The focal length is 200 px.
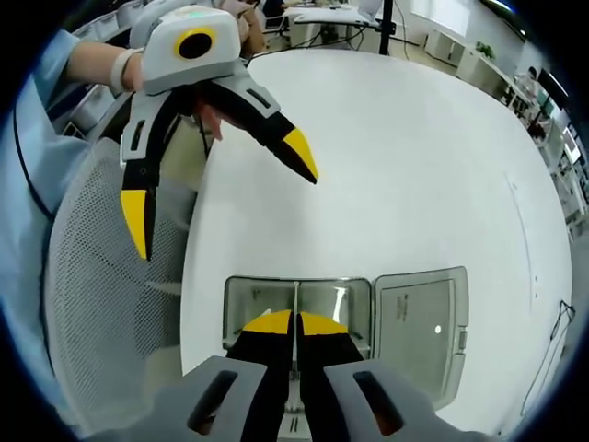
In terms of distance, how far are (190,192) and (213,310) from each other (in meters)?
0.155

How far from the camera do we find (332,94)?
0.958ft

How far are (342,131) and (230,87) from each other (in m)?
0.178

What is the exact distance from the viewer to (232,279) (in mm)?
145

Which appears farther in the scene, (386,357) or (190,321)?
(190,321)

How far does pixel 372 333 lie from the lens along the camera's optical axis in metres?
0.125

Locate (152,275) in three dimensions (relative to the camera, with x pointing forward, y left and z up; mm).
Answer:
(202, 190, -68)

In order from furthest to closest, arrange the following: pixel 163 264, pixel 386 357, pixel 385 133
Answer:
pixel 385 133, pixel 163 264, pixel 386 357

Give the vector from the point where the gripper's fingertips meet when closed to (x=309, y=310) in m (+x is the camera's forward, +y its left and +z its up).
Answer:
(0.047, -0.010, -0.020)

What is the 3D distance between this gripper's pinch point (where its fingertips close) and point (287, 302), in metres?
0.056

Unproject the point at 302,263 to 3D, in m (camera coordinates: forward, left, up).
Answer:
(0.192, -0.007, -0.039)

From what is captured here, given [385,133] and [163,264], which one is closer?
[163,264]

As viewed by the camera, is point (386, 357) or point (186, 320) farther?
point (186, 320)

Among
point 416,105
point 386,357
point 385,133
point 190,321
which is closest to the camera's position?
point 386,357

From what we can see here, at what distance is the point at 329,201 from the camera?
0.214 metres

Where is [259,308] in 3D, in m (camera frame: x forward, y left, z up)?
(0.178, 0.035, -0.083)

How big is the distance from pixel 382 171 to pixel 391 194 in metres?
0.034

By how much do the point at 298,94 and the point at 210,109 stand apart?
0.203 meters

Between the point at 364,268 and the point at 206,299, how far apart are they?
17.1cm

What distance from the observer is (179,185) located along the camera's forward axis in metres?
0.219

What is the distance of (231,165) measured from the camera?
0.247 metres

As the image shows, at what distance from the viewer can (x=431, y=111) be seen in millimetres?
268

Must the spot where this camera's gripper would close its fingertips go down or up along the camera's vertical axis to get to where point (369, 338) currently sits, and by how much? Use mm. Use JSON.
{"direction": "down", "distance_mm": 27}

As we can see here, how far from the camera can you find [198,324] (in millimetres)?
175

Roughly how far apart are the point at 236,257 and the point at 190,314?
0.089m

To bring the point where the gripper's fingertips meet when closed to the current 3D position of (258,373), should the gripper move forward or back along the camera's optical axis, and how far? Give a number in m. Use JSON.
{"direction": "back", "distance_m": 0.075}

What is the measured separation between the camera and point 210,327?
6.84 inches
